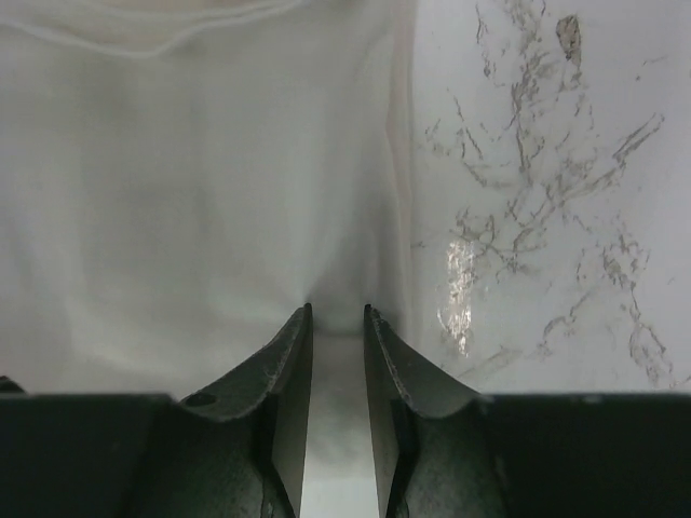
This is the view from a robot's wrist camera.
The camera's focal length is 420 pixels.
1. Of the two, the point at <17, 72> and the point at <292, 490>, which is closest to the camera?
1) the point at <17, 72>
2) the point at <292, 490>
2
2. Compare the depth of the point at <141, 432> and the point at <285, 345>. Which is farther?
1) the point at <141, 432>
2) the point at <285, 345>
2
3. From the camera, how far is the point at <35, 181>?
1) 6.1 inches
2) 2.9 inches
1
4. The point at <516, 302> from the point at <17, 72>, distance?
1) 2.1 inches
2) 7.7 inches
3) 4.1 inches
2
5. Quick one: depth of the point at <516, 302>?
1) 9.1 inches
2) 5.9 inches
2
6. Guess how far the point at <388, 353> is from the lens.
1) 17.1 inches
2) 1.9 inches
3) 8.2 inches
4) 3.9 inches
4
